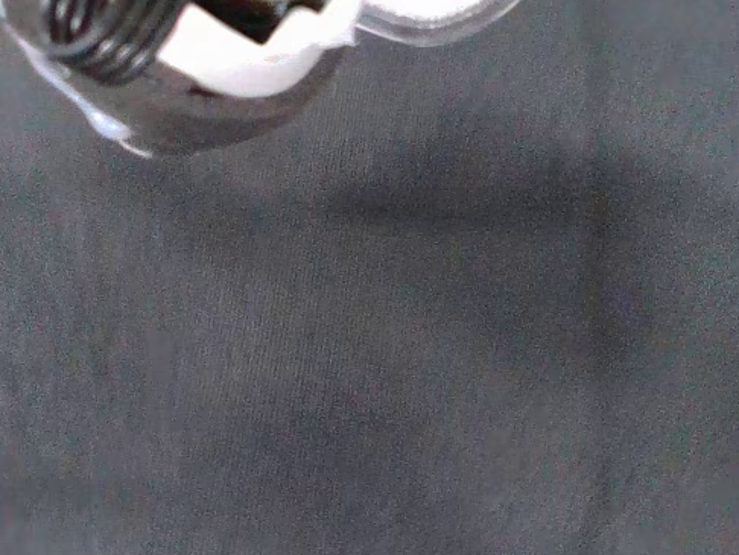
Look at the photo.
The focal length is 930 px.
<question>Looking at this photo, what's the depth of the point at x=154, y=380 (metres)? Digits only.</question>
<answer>0.139</answer>
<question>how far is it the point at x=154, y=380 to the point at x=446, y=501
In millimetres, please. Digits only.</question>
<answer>47</answer>
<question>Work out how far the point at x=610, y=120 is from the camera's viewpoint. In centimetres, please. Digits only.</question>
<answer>16.8</answer>
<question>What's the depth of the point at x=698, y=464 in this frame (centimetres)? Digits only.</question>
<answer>13.6</answer>
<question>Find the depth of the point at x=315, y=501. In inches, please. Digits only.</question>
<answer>5.1</answer>
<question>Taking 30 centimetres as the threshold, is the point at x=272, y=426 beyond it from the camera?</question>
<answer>No</answer>
